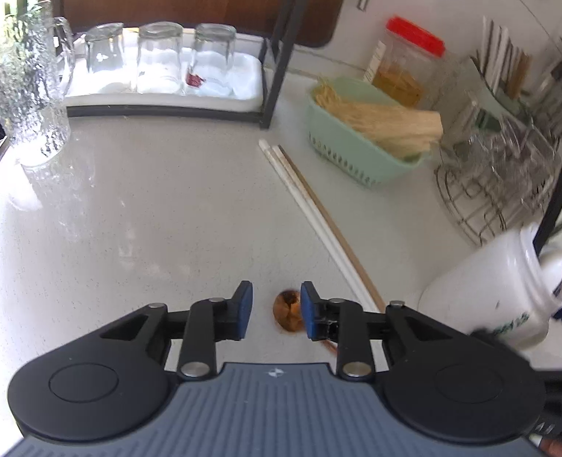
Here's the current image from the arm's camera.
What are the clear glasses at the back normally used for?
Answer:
Holding drinks
the depth at the point at (105, 309)?
Answer:
15.6 centimetres
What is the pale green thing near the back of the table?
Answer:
A small basket
Can you tell how much farther the camera is from the point at (124, 175) than from the white ceramic jar at (497, 287)?
Answer:
7.6 centimetres
From the camera, how far is the point at (287, 312)?
Answer:
19.4 centimetres
Does the point at (128, 347) fall at a range of less than 4 centimetres from the camera? True or false?
Answer:
False
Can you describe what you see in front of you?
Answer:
My black gripper is over a pale tabletop with thin white and brown sticks on it, with glassware, a basket, a wire rack and containers around the edges.
